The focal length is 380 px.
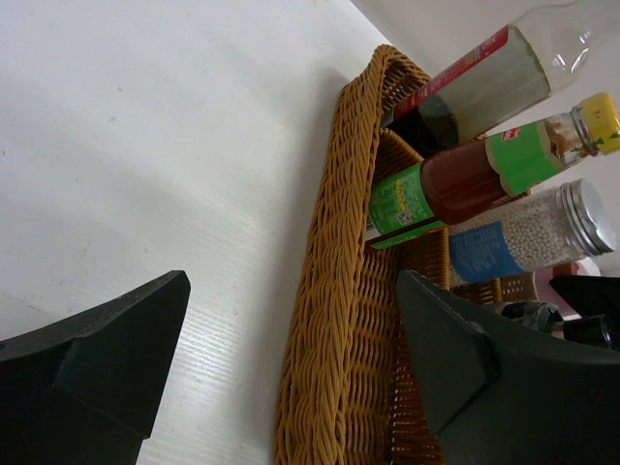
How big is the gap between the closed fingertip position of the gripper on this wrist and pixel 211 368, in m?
0.11

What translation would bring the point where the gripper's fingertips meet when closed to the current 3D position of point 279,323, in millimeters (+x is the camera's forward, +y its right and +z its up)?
(112, -11, -42)

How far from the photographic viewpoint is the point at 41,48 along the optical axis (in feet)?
0.73

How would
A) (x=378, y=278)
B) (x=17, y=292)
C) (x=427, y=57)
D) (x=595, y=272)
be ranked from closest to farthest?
(x=17, y=292) → (x=378, y=278) → (x=427, y=57) → (x=595, y=272)

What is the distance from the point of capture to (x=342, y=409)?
0.20m

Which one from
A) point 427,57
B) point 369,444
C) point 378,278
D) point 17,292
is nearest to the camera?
point 17,292

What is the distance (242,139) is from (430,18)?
15.34 inches

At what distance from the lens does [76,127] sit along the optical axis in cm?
21.9

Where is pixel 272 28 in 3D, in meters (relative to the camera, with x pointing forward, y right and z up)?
(0.364, -0.029, 0.203)

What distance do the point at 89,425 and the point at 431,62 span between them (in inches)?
24.60

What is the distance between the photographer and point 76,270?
0.644ft

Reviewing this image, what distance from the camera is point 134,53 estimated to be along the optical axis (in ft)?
0.85

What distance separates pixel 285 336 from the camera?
10.29 inches

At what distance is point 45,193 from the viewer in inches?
7.83

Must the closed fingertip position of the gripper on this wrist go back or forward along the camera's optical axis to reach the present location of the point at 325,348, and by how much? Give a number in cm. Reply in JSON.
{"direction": "forward", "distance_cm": 6.5}

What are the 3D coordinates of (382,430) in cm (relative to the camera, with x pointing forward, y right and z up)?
(27.5, 5.8, -14.1)

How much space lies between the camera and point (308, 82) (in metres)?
0.37

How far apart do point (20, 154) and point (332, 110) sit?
26.9 centimetres

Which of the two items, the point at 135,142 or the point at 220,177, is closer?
the point at 135,142

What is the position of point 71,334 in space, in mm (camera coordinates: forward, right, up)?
(83, -51, -21)

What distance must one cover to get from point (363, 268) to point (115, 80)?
22.8 centimetres

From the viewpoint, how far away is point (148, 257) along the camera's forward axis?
0.727 feet

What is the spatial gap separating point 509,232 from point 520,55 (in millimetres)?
129

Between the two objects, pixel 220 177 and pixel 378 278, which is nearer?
pixel 220 177

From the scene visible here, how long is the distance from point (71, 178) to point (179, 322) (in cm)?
12.6

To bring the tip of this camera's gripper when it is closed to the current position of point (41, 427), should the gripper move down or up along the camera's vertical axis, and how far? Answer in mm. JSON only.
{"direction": "down", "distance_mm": 18}
